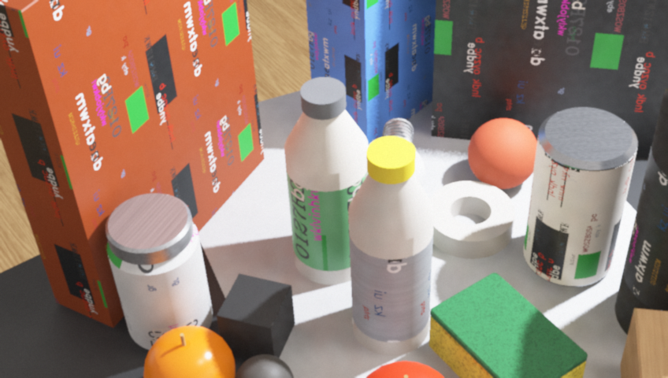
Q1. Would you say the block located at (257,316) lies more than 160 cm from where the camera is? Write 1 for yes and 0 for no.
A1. 0

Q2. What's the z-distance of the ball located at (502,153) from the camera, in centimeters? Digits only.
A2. 77.9

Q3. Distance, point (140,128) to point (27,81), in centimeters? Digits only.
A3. 10.9

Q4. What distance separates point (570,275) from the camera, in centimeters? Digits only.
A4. 72.4

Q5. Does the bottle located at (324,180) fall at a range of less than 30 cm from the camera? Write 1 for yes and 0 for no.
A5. 0

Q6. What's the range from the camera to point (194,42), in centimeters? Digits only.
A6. 70.4

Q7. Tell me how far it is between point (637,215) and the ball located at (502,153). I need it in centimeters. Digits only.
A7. 15.0

